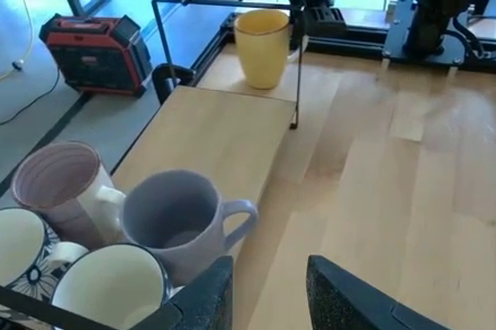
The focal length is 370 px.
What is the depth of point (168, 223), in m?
0.357
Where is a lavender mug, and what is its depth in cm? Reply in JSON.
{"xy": [176, 209], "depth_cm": 35.3}
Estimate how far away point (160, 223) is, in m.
0.351
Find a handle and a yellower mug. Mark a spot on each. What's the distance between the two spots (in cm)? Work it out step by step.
Handle: at (68, 251), depth ~ 29.5 cm
Yellower mug: at (262, 29), depth ~ 59.0 cm
Offset in the image plane ~ 37.2 cm
Depth offset = 59.0 - 29.5 = 29.5 cm
Straight-line distance = sqrt(offset in the image plane**2 + depth offset**2) = sqrt(37.2**2 + 29.5**2) = 47.5 cm
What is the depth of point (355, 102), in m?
0.585
